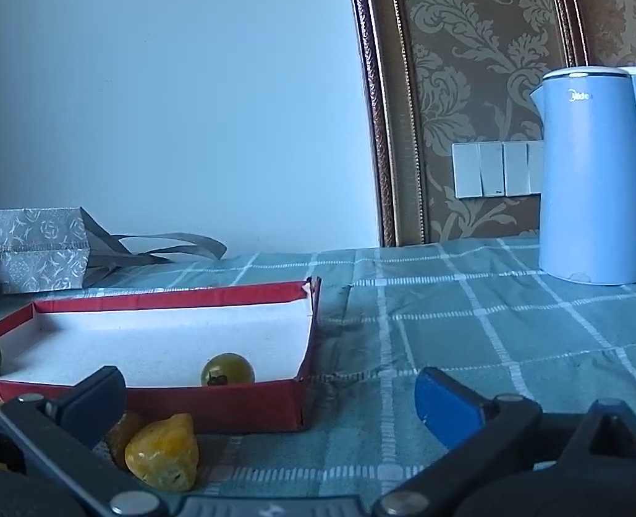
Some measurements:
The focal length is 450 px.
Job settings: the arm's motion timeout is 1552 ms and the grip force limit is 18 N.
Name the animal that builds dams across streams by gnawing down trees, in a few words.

The beaver

Do you think the spot at (238,10) or the yellow fruit @ (162,453) is closer to the camera?

yellow fruit @ (162,453)

the depth at the spot at (150,134)? Use inches.

32.9

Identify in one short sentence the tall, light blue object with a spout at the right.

It is a kettle.

Which has the larger depth value, the blue kettle @ (600,174) or the spot at (295,18)?

spot at (295,18)

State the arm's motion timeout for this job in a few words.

1552 ms

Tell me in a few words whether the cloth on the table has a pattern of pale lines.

Yes, it does.

In the actual world, the blue kettle @ (600,174) is how far from the yellow fruit @ (162,453)? Use inches.

18.6

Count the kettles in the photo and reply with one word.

One

